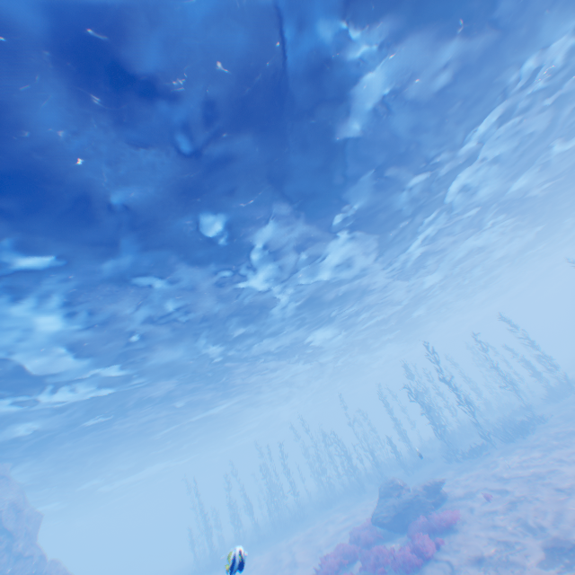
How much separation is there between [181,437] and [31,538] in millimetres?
18938

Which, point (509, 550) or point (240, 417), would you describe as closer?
point (509, 550)

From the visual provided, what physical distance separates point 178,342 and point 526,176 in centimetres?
2348

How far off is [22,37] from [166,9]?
2638mm

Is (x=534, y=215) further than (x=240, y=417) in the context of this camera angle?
No

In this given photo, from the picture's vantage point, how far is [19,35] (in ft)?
17.0

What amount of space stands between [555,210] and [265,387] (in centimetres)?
3334

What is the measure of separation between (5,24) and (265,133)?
219 inches

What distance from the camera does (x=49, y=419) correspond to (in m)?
17.5

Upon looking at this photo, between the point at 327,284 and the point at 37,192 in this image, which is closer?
the point at 37,192

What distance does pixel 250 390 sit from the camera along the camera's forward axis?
104 ft

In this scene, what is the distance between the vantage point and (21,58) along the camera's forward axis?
5.41 metres

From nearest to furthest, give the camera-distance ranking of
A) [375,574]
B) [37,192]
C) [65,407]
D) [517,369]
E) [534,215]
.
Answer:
[37,192]
[375,574]
[65,407]
[534,215]
[517,369]

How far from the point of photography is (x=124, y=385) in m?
18.1

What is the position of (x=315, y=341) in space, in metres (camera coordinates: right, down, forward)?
(2.70, 5.18, 27.41)

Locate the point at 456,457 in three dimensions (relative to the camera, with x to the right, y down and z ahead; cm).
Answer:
(1230, 1236, 2088)

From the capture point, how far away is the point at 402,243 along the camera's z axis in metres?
18.2

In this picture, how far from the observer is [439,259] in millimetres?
23359

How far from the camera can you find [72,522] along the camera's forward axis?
184ft

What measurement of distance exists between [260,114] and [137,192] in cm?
419

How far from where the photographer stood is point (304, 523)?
2558 centimetres

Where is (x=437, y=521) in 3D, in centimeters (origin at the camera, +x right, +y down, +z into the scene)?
(626, 973, 1195)

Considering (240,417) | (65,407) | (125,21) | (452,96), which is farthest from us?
(240,417)
